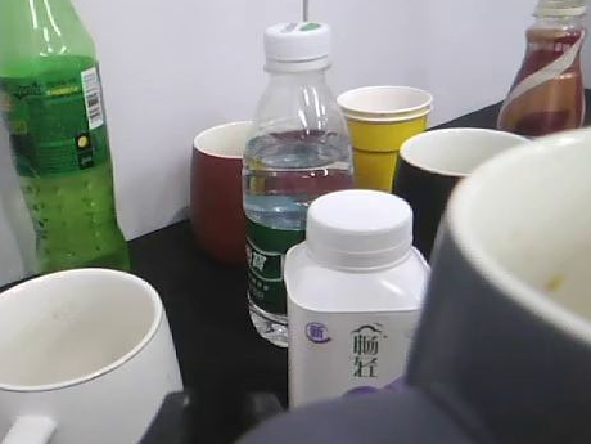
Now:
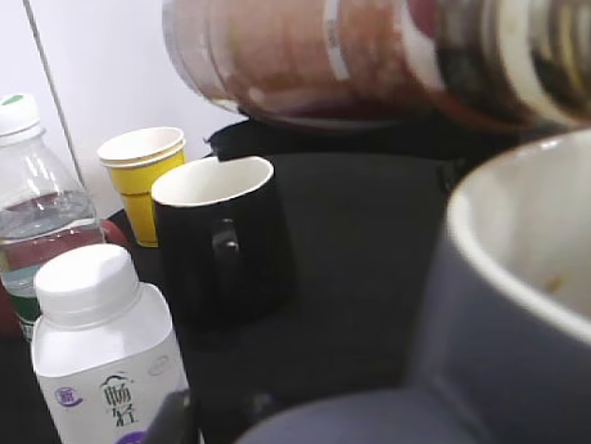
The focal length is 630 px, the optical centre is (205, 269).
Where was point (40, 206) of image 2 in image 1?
[301, 140]
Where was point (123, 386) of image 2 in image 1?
[374, 339]
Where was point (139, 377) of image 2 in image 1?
[392, 335]
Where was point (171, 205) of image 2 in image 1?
[422, 168]
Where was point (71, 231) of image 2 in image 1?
[325, 172]
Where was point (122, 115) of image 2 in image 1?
[363, 65]
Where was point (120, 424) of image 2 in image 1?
[358, 374]
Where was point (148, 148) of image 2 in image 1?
[393, 106]
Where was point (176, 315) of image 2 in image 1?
hidden
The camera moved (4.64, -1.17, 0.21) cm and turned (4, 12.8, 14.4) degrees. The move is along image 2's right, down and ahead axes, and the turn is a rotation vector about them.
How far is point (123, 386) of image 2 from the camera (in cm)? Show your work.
Same point in image 1: (374, 339)
Lens distortion: small
Corrected for the turn = (374, 339) rotated by (-4, -12.8, -14.4) degrees = (249, 354)
Shift in x = 249 − 123 = 126 px
Pixels from centre = 249 − 205 = 44 px
Depth = (focal length × move right − pixels from centre × move ahead) ÷ shift = (630 × 4.64 − 44 × 0.21) ÷ 126 = (2923.2 − 9.24) ÷ 126 = 2913.96 ÷ 126 = 23.1 cm
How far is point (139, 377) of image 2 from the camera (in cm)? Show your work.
Same point in image 1: (392, 335)
Lens distortion: small
Corrected for the turn = (392, 335) rotated by (-4, -12.8, -14.4) degrees = (264, 346)
Shift in x = 264 − 139 = 125 px
Pixels from centre = 264 − 205 = 59 px
Depth = (focal length × move right − pixels from centre × move ahead) ÷ shift = (630 × 4.64 − 59 × 0.21) ÷ 125 = (2923.2 − 12.39) ÷ 125 = 2910.81 ÷ 125 = 23.3 cm
